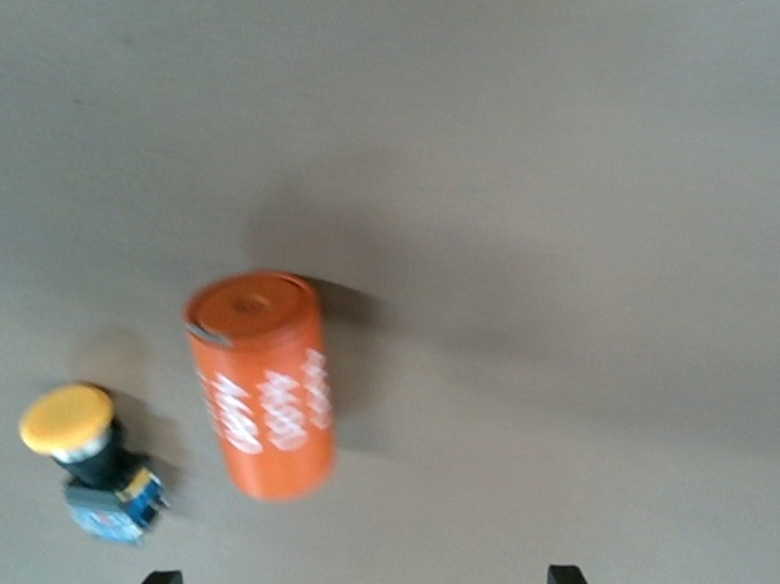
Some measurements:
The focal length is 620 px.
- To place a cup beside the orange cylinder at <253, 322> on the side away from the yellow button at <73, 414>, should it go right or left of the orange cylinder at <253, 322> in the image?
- right
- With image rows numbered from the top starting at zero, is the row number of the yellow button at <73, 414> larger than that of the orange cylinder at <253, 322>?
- yes
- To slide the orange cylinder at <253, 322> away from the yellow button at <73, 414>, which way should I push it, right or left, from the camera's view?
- right
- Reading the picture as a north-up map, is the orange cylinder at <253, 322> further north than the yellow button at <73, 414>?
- yes
